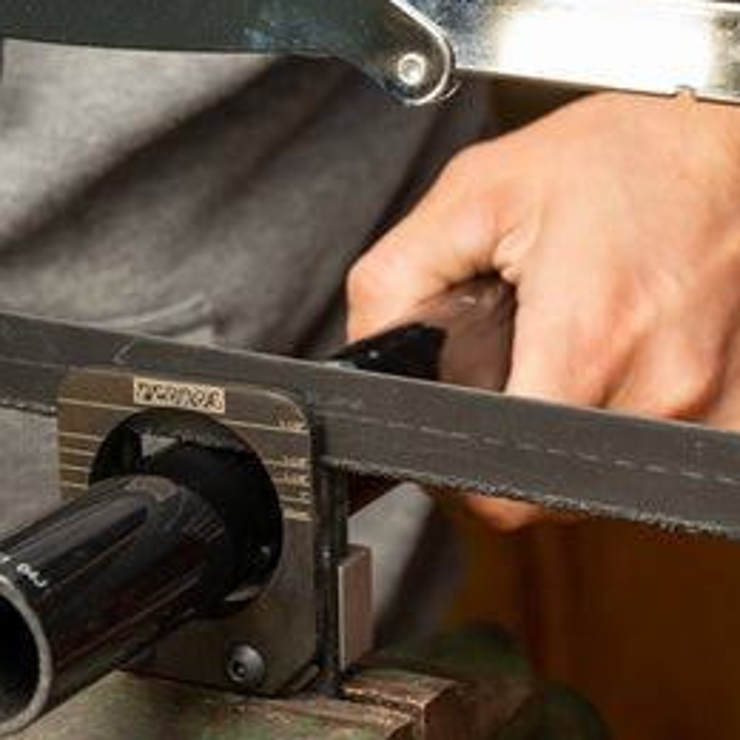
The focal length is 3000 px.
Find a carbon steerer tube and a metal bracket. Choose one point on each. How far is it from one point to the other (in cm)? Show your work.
Carbon steerer tube: pixel (89, 587), depth ≈ 48.1 cm
Metal bracket: pixel (303, 508), depth ≈ 52.3 cm
Difference in the image plane ≈ 3.8 cm
Depth difference = 52.3 - 48.1 = 4.2 cm
Total distance = √(difference in the image plane² + depth difference²) = √(3.8² + 4.2²) = 5.7 cm
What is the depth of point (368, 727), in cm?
52.2
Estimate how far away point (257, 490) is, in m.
0.530
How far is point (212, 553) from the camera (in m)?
0.513
